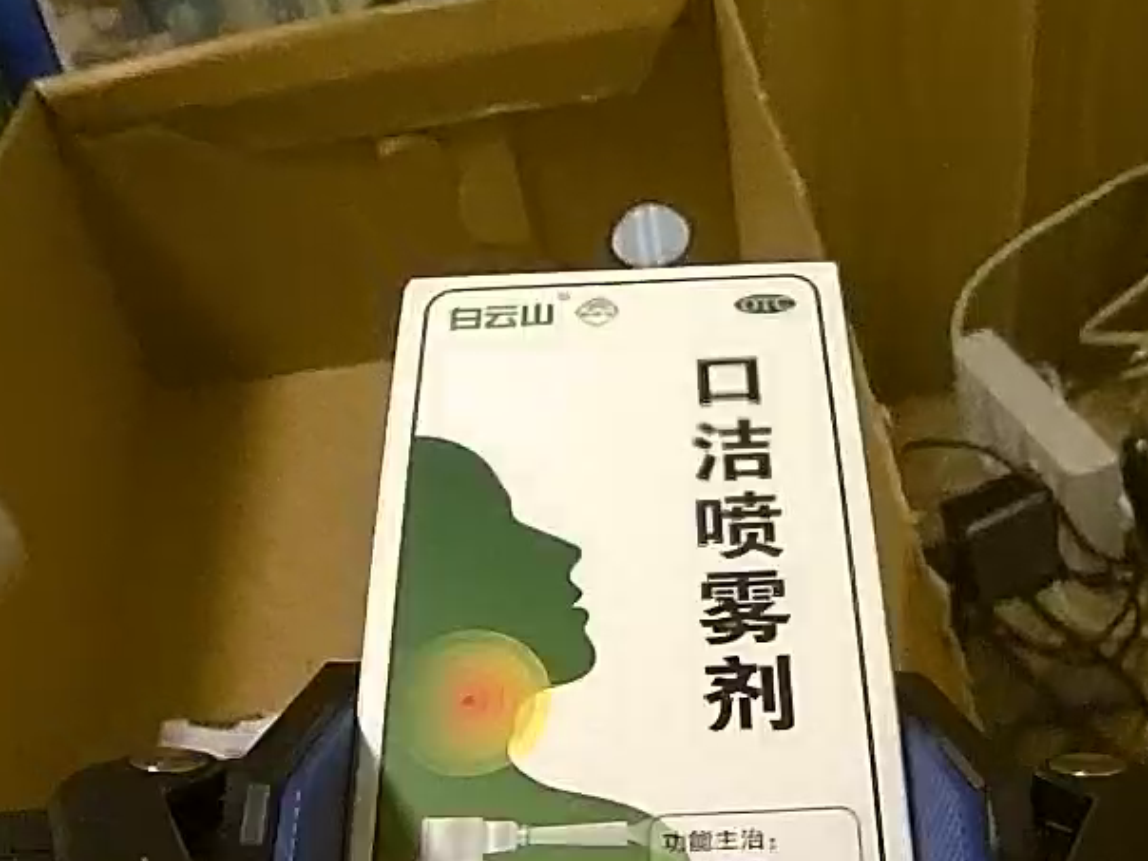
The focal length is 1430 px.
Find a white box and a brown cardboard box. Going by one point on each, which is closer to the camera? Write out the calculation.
White box: pixel (631, 833), depth ≈ 12.0 cm
Brown cardboard box: pixel (156, 325), depth ≈ 46.4 cm
Depths: 12.0 < 46.4
Closer: white box
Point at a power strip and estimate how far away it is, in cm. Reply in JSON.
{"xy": [1012, 403], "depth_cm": 77.9}
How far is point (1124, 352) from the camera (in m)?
0.93
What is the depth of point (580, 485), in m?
0.14
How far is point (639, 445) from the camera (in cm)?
14.8
